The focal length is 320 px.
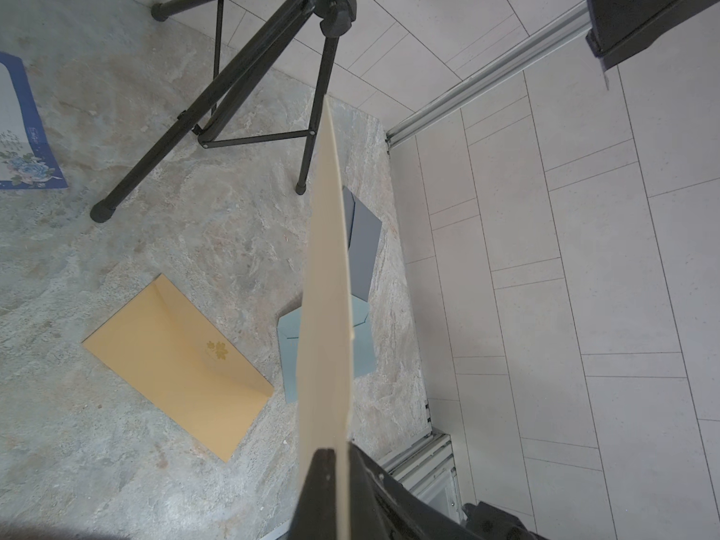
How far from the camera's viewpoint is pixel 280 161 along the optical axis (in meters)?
0.554

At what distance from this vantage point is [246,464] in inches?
16.45

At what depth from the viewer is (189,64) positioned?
18.11 inches

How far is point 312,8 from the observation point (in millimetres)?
266

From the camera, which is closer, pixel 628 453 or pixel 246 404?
pixel 246 404

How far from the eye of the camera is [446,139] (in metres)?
0.776

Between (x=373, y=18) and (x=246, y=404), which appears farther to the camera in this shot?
(x=373, y=18)

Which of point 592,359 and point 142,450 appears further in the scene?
point 592,359

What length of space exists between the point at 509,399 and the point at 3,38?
3.053 ft

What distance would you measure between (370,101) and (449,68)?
0.170m

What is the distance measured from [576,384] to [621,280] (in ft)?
0.643

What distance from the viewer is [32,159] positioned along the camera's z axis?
0.311 meters

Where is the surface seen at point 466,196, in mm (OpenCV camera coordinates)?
(240, -156, 751)

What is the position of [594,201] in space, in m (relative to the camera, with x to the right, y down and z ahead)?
(0.416, -0.113, 0.602)

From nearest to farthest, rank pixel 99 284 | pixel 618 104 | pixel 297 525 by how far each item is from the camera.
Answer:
1. pixel 297 525
2. pixel 99 284
3. pixel 618 104

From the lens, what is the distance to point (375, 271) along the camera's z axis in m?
0.690

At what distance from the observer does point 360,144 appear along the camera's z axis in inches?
28.60

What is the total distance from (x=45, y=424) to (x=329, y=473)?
1.220ft

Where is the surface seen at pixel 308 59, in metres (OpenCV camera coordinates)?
(-0.096, -0.354, 0.581)

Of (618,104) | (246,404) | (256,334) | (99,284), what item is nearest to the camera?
(99,284)

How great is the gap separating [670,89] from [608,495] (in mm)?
648

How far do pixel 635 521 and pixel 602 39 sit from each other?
2.379ft

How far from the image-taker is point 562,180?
2.076 feet
